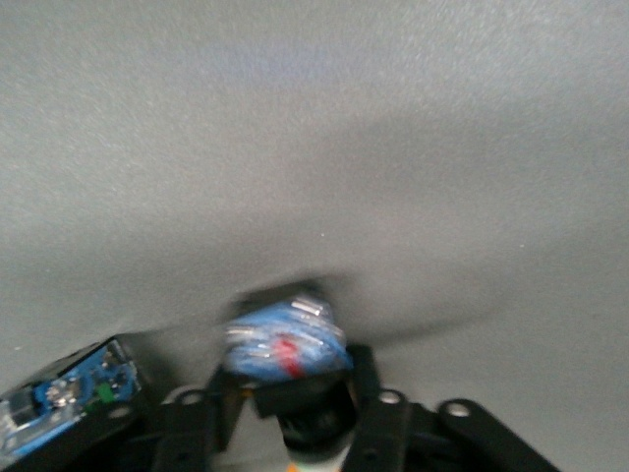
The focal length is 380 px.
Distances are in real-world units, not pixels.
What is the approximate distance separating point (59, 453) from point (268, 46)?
13.1 centimetres

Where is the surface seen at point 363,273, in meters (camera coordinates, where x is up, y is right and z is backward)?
(-0.014, 0.018, -0.148)

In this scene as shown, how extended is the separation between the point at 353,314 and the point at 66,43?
14.0 centimetres

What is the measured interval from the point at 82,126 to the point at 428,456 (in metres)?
0.15

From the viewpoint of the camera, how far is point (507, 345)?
15.7 cm

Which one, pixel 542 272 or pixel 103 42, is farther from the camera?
pixel 542 272

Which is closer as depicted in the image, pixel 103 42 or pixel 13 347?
pixel 103 42

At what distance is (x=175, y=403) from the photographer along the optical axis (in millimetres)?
115

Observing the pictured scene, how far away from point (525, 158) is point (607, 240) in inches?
1.90

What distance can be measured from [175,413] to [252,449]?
71 millimetres

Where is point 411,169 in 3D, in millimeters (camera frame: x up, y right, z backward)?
(25, 34, -139)

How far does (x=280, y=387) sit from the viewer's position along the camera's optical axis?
127mm

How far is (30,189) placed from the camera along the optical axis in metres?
0.14

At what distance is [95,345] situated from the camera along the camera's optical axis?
0.15 metres

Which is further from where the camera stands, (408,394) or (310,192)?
(408,394)

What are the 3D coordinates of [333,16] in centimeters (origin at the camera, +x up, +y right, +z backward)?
(7.4, 0.6, -12.7)

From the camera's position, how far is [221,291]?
5.85 inches

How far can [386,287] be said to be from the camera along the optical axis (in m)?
0.15

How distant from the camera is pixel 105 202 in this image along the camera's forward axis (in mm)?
140

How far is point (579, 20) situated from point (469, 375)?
0.453 ft

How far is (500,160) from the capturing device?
13.9 cm
